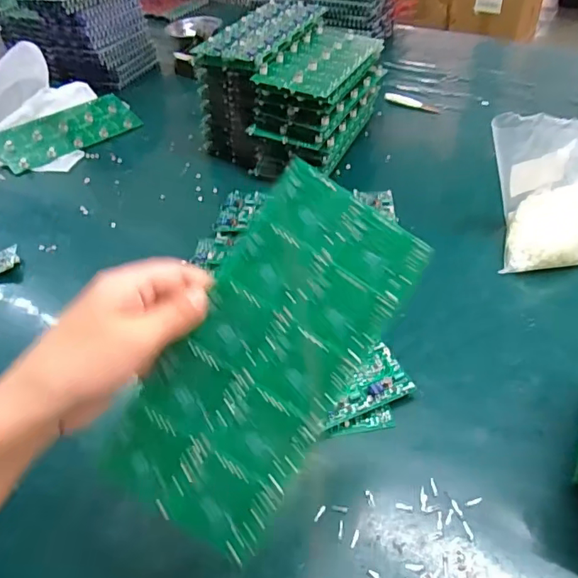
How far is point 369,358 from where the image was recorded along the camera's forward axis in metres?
0.472

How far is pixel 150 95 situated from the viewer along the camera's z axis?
1.067 metres

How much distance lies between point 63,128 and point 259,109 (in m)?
0.398

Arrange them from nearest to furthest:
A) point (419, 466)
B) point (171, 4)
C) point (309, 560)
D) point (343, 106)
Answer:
point (309, 560)
point (419, 466)
point (343, 106)
point (171, 4)

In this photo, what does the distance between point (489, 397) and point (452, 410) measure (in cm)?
3.6

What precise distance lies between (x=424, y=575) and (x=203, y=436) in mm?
189

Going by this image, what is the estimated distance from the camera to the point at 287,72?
679mm

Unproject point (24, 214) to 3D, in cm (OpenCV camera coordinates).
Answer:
(-37.3, -10.5, 71.5)

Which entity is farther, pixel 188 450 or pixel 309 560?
pixel 309 560

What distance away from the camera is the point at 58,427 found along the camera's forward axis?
0.259m

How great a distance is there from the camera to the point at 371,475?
0.399m

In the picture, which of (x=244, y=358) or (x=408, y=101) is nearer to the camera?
(x=244, y=358)

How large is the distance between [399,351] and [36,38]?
3.498 feet

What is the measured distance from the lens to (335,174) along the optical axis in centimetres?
73.8

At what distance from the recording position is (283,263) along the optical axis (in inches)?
12.47

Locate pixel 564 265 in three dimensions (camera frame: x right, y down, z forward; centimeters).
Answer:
(30.9, -2.7, 55.9)

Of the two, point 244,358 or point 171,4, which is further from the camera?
point 171,4

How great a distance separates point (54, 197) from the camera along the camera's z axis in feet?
2.452

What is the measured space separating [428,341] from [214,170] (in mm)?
453

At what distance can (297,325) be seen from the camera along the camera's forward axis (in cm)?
31.3

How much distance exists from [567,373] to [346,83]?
0.467 meters

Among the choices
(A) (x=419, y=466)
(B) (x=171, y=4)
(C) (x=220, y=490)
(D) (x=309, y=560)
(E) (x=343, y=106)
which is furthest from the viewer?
(B) (x=171, y=4)

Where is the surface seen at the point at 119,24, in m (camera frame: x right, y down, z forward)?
(-0.338, -0.529, 1.018)
